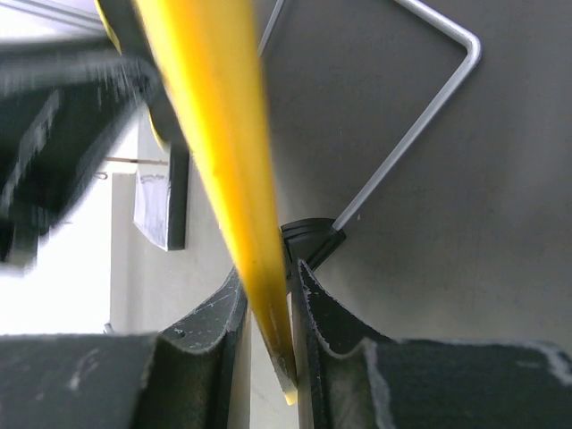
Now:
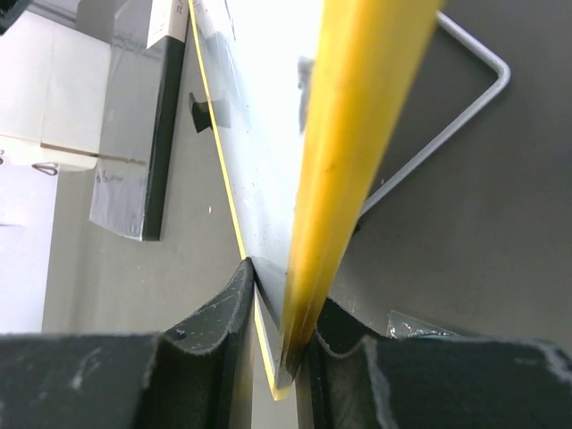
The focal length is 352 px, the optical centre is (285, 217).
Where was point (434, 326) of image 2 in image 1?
hidden
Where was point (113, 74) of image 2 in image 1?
hidden
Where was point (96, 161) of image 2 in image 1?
[136, 167]
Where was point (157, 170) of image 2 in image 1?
[177, 182]
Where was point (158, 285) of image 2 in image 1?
[185, 291]
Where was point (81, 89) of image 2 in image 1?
hidden
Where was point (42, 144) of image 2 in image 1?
hidden
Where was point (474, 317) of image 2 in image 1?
hidden
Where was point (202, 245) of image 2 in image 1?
[216, 258]
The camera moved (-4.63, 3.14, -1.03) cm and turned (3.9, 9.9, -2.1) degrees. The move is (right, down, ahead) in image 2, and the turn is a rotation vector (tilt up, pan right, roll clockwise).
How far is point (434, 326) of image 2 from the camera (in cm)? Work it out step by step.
In image 1: hidden, so can't triangulate
Depth by eye: about 16.8 cm
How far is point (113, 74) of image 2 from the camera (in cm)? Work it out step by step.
In image 1: hidden, so can't triangulate
Depth by eye: about 51.1 cm
